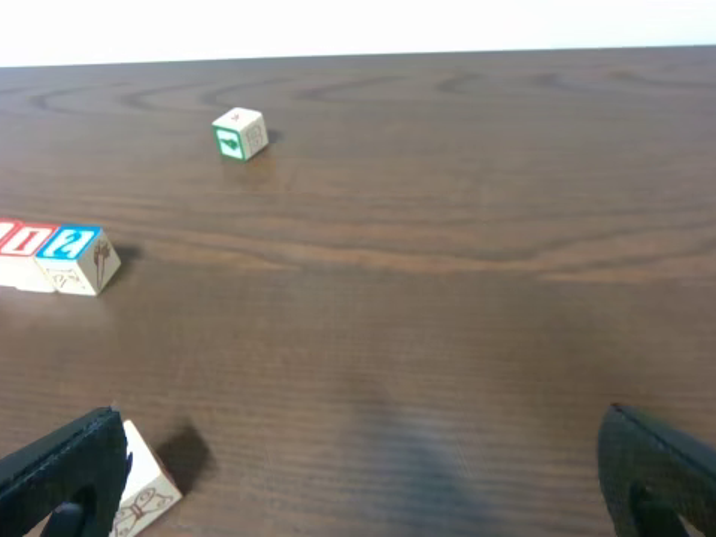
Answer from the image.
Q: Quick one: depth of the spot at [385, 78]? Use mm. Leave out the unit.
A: 494
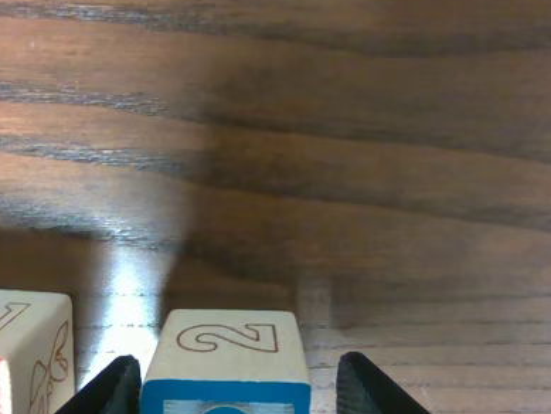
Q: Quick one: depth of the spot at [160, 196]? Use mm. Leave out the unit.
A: 102
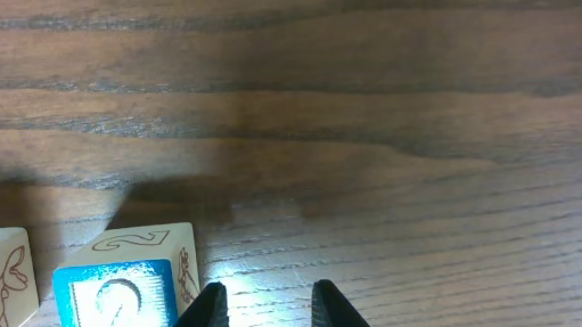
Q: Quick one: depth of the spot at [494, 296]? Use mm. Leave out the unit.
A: 129
